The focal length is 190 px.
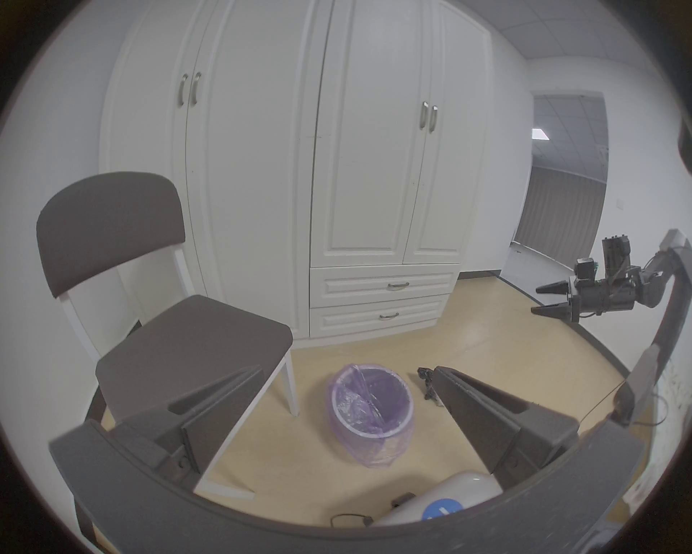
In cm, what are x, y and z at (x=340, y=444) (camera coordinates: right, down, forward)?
(-1.7, 56.5, 50.8)

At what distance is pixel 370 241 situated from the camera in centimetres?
70.3

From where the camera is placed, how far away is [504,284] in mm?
1874

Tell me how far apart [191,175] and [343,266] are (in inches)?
23.83

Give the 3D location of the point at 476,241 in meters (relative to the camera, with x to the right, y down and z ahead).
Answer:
(1.328, -0.372, 1.642)

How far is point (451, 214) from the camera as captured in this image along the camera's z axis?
74.9cm

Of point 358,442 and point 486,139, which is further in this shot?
point 486,139

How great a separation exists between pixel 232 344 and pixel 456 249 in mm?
988

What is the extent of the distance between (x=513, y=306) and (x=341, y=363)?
176.8cm

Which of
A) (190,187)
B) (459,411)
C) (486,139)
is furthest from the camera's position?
(486,139)

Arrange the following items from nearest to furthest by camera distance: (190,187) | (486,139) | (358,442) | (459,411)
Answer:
1. (459,411)
2. (358,442)
3. (190,187)
4. (486,139)

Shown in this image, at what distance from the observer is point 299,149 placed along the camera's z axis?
484 millimetres

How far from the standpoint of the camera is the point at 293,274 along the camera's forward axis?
2.216 ft

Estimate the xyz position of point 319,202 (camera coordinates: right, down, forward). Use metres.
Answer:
(-0.085, -0.247, 0.582)

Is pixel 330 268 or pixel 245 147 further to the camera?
pixel 330 268

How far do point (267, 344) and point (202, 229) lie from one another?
447 mm

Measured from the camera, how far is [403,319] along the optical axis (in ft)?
3.219

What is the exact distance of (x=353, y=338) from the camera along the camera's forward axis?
947mm

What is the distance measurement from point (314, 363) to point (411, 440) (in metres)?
0.523

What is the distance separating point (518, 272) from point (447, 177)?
2830 millimetres

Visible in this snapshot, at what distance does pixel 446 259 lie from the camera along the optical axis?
86.3cm

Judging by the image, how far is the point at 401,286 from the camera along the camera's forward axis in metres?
0.841
